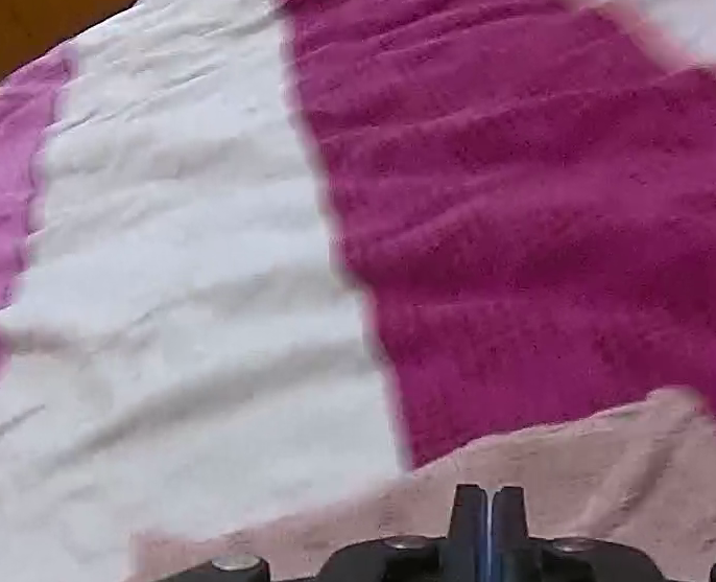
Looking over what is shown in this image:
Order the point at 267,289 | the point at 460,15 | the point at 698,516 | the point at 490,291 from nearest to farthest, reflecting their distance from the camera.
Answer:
the point at 698,516, the point at 490,291, the point at 267,289, the point at 460,15

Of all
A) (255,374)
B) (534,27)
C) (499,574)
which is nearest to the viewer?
(499,574)

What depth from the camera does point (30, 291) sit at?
1.824 feet

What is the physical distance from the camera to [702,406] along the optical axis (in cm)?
17.7

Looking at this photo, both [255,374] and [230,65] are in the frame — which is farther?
[230,65]

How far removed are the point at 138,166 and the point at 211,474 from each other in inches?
14.68

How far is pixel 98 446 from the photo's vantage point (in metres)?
0.359

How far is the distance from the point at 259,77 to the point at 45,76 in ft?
1.719

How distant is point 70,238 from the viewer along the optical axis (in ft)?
1.933

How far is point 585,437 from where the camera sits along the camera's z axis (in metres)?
0.194

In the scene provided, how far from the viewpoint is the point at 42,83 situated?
961mm

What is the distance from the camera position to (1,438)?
0.436 m

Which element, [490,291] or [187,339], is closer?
[490,291]

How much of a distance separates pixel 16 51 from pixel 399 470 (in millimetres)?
2210

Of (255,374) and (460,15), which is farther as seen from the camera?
(460,15)

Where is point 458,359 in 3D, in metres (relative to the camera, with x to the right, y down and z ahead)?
(0.034, 0.023, 0.261)

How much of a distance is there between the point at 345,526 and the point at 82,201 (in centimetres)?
49.5

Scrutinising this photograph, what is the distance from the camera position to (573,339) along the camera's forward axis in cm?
23.6

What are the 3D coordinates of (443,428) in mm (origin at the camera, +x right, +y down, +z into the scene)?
(27, 44, 244)

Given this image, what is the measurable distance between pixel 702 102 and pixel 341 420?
0.189 meters

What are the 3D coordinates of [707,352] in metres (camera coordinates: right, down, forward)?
(0.097, 0.017, 0.201)

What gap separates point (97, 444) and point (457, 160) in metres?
0.219

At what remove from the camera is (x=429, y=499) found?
0.212 metres
